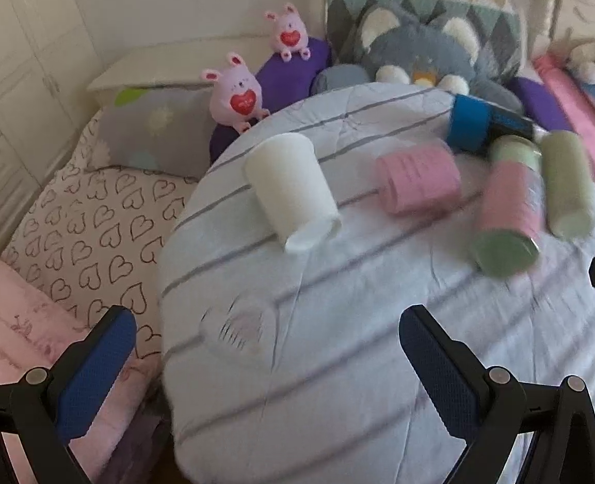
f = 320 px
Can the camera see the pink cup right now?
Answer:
yes
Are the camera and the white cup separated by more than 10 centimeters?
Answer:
yes
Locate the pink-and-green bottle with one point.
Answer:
(510, 218)
